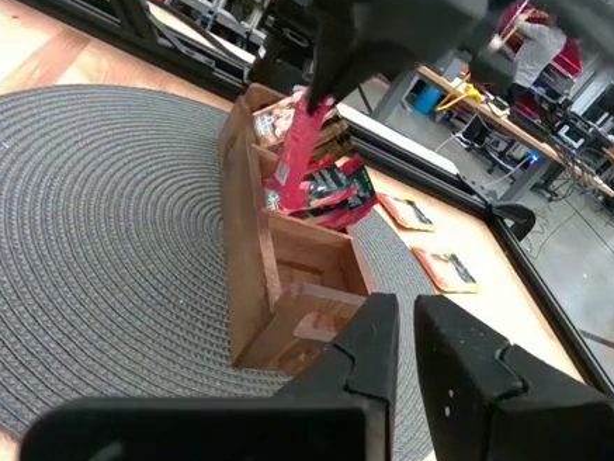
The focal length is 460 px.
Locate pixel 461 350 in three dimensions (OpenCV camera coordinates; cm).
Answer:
(2.5, 1.9, 7.0)

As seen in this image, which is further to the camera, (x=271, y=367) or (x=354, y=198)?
(x=354, y=198)

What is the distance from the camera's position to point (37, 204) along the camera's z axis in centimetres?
26.5

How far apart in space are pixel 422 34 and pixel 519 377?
17.1 centimetres

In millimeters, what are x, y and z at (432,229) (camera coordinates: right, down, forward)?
(146, -1, 513)

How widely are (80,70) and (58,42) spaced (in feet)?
0.13

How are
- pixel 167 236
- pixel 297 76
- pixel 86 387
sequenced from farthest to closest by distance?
1. pixel 297 76
2. pixel 167 236
3. pixel 86 387

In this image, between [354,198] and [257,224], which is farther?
[354,198]

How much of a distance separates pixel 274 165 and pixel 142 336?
0.465ft

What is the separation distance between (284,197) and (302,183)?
1.6cm

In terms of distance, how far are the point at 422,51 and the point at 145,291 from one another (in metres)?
0.19

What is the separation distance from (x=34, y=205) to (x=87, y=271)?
5.1 centimetres

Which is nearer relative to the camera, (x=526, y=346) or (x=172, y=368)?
(x=172, y=368)

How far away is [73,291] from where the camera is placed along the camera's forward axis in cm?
23.7

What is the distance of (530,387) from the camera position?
0.06 meters

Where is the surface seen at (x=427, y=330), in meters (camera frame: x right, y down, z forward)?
(0.023, 0.019, 0.085)

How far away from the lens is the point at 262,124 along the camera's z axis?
1.166 feet

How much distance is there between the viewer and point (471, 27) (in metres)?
0.19

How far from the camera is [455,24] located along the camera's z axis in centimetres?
18.5

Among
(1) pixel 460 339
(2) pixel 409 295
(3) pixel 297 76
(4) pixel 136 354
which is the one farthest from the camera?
(3) pixel 297 76

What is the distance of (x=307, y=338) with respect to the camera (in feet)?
0.81

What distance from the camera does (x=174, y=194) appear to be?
1.083 ft

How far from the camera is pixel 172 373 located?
0.757 feet
